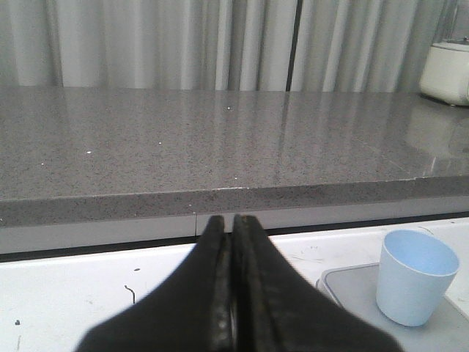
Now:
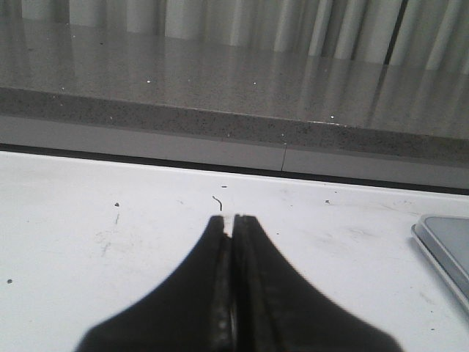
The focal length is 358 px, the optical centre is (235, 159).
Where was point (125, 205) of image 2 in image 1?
[27, 321]
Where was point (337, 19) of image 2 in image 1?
[237, 55]
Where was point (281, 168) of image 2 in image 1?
[195, 233]
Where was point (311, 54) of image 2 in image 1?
[218, 89]
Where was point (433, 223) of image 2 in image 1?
[332, 279]
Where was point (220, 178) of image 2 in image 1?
[132, 259]
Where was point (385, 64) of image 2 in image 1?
[287, 92]
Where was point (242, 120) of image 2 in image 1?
[146, 199]
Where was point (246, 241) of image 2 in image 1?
on the gripper
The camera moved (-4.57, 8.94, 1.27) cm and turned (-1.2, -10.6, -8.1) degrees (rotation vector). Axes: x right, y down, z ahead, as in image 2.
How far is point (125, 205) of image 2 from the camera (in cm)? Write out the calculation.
Same point in image 1: (27, 321)
Lens distortion: small
With the camera's turn undone = (27, 321) rotated by (1.2, 10.6, 8.1) degrees = (91, 275)
Disparity in y = 275 − 205 = 70 px
Pixels from centre = 275 − 159 = 116 px
Depth = (focal length × move down − pixels from centre × move ahead) / disparity = (358 × 8.94 − 116 × 1.27) / 70 = (3200.52 − 147.32) / 70 = 3053.2 / 70 = 43.6 cm
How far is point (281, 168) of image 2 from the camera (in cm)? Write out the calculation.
Same point in image 1: (195, 233)
Lens distortion: small
With the camera's turn undone = (195, 233) rotated by (1.2, 10.6, 8.1) degrees = (252, 223)
Disparity in y = 223 − 168 = 55 px
Pixels from centre = 223 − 159 = 64 px
Depth = (focal length × move down − pixels from centre × move ahead) / disparity = (358 × 8.94 − 64 × 1.27) / 55 = (3200.52 − 81.28) / 55 = 3119.24 / 55 = 56.7 cm
